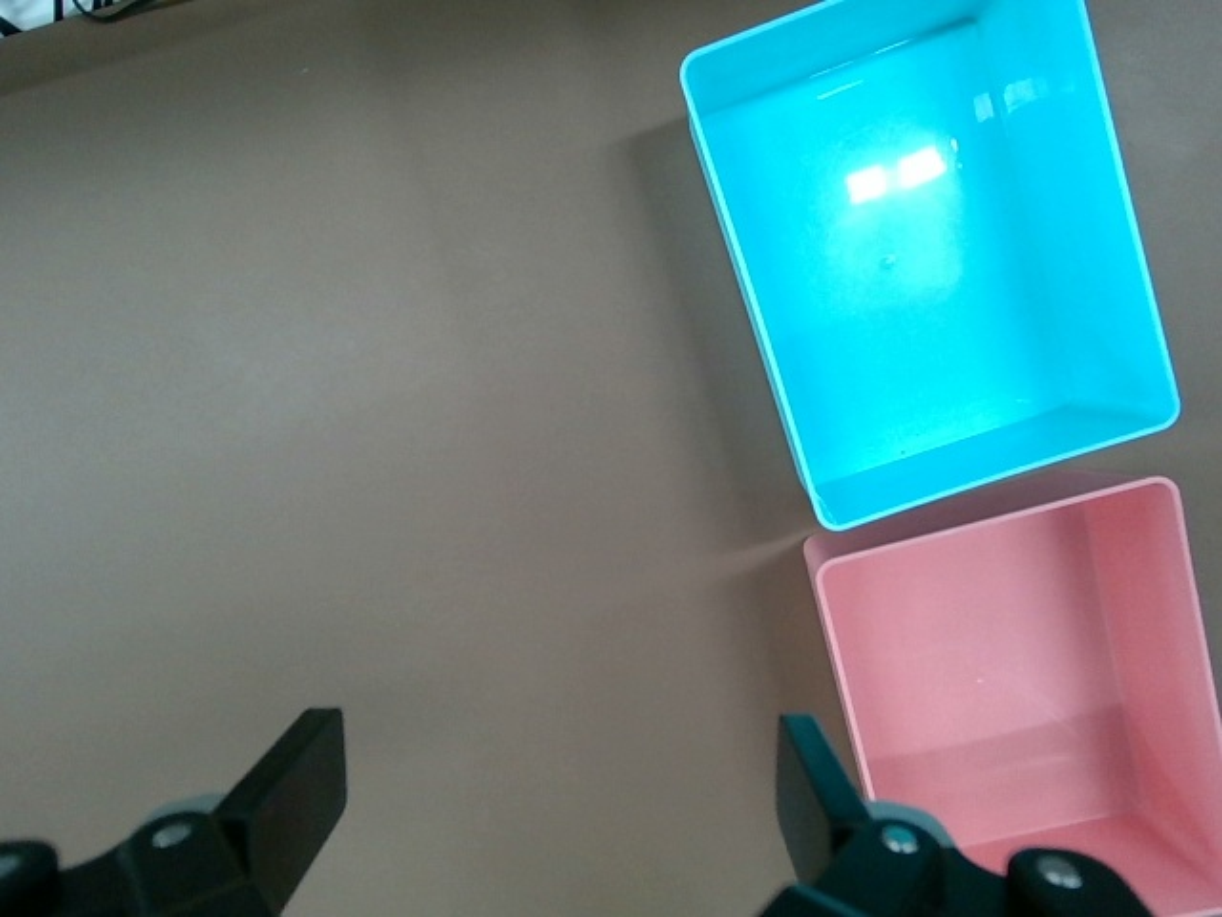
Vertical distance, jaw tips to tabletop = 0.427m
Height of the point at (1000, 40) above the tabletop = 0.023m
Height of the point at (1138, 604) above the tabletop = 0.042m
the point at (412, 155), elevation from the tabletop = 0.000m
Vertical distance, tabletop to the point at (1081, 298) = 0.039m
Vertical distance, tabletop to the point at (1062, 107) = 0.070m
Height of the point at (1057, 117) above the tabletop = 0.063m
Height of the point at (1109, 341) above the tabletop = 0.057m
